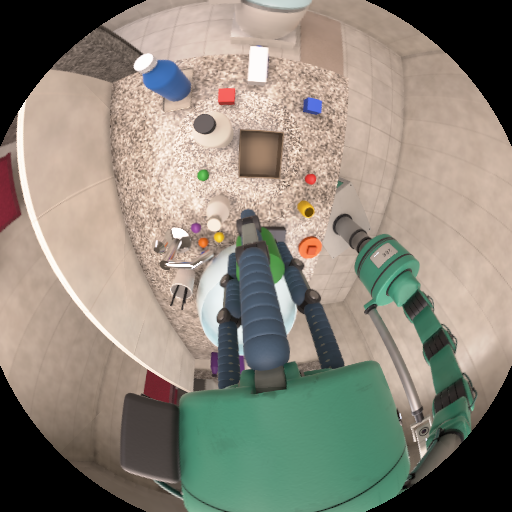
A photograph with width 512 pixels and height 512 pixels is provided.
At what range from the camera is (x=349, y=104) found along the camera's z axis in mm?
863

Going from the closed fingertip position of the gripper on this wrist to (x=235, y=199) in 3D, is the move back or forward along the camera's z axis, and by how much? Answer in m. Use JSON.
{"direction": "forward", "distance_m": 0.350}

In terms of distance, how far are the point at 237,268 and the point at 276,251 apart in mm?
38

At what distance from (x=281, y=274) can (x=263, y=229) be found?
0.172ft

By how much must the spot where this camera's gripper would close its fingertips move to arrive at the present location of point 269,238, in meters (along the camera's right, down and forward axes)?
(0.014, -0.008, -0.012)

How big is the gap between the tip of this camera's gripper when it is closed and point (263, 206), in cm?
40.7

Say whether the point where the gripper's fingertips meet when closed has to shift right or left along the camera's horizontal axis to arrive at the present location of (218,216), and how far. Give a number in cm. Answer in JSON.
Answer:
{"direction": "left", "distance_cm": 9.5}

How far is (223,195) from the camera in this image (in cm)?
51.3

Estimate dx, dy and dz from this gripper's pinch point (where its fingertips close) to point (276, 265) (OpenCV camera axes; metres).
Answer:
(0.018, 0.018, -0.028)

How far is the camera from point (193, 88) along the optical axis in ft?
0.946

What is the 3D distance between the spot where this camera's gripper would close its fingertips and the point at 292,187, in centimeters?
42.3

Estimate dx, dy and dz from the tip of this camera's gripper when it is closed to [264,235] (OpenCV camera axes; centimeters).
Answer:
(0.9, -1.1, -1.2)

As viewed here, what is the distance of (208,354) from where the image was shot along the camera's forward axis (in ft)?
4.111

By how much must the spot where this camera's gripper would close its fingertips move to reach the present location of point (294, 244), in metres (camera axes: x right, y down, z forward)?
(0.154, -0.037, 0.479)

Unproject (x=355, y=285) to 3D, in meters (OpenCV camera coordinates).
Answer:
(1.475, 0.437, 2.160)

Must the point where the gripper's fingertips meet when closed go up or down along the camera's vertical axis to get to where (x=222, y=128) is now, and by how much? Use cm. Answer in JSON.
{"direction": "up", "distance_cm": 23.7}

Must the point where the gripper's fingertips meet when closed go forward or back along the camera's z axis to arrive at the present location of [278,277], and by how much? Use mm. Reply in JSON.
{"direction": "back", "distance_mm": 19}

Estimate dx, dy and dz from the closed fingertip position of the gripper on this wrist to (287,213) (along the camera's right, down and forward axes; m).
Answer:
(0.112, -0.141, 0.397)

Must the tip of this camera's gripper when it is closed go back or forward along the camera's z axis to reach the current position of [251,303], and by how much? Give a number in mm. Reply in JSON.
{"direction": "back", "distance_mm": 116}

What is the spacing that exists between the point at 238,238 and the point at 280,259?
0.057m
